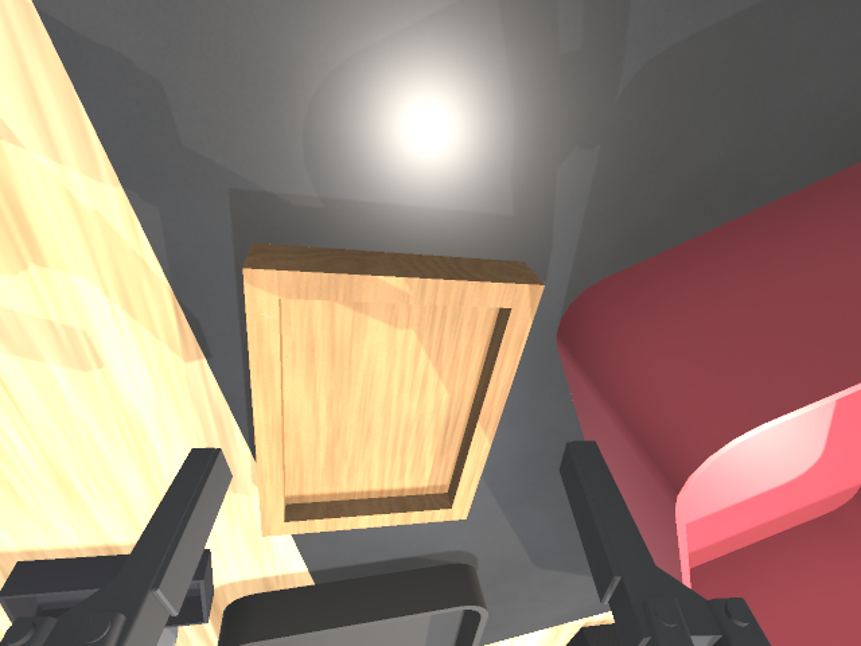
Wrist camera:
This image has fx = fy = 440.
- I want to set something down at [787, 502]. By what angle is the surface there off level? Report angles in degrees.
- 0 degrees
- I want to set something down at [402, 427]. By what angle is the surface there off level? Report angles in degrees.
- 0 degrees
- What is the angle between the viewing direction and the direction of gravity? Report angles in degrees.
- 35 degrees
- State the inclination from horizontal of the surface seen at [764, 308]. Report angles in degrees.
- 90 degrees
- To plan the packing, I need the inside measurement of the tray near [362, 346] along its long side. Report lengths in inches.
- 3.9 inches
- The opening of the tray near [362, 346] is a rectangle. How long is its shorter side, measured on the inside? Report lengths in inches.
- 2.7 inches
